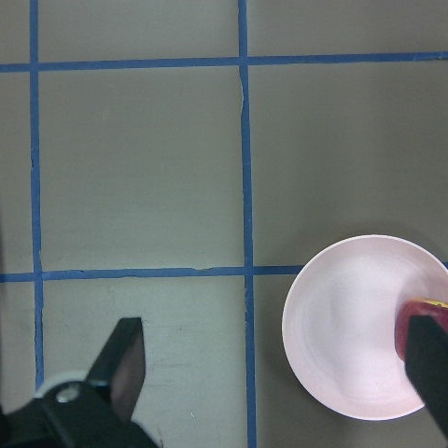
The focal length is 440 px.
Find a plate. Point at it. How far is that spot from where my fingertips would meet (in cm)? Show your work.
Where the fingertips would meet: pixel (274, 328), depth ≈ 15.9 cm
Plate: pixel (345, 296), depth ≈ 48.3 cm
Ahead = object depth − fingertip depth = 48.3 − 15.9 = 32.4 cm
Right of the fingertips ≈ 10.2 cm
Down from the fingertips ≈ 4.3 cm
Total distance = √(ahead² + right² + down²) = √(32.4² + 10.2² + 4.3²) = 34.2 cm
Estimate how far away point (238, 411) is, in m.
0.487
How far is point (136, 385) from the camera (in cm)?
13.4
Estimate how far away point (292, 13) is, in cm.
49.1
